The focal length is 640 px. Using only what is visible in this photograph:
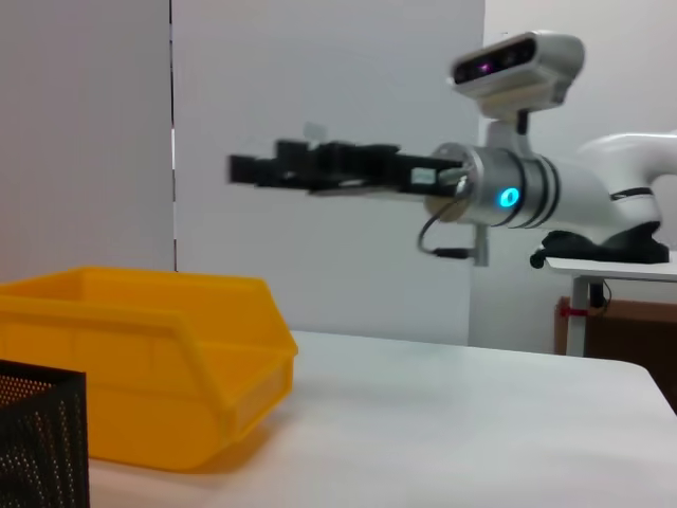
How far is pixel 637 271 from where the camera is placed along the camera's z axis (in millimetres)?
1662

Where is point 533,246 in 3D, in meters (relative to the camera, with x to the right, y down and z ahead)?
(0.733, -0.040, 2.349)

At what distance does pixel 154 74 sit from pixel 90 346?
17.82 inches

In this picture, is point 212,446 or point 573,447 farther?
point 573,447

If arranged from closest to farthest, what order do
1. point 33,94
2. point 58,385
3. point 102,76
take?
point 58,385, point 33,94, point 102,76

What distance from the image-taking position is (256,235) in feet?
2.75

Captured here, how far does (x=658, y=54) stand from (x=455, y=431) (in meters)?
2.06

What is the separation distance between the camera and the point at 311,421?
544 millimetres

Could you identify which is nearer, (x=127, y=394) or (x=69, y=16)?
(x=127, y=394)

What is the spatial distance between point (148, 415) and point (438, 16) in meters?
0.56

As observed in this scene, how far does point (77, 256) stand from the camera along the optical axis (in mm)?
681

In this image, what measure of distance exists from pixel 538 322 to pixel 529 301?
85mm

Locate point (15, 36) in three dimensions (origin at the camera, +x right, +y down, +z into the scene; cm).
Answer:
(-27.8, -19.4, 57.2)

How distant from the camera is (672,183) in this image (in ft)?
7.07

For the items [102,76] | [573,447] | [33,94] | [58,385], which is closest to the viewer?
[58,385]

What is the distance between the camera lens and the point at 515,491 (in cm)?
44.0

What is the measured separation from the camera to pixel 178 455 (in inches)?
17.32

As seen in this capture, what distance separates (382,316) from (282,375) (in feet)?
1.05

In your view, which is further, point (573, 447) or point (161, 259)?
point (161, 259)

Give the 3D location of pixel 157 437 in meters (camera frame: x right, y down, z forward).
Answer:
(-0.118, 0.123, 0.441)

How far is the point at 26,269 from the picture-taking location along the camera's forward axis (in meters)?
0.64

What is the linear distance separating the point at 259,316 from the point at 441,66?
400 millimetres

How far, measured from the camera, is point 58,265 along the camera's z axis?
0.67 m
